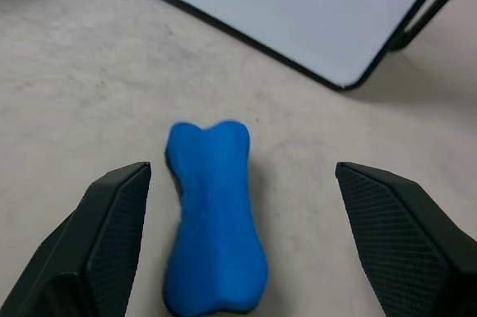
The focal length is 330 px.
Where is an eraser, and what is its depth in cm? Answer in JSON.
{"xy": [215, 217], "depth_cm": 11.6}
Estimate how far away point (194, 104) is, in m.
0.175
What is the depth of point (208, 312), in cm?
10.2
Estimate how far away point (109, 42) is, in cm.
19.1
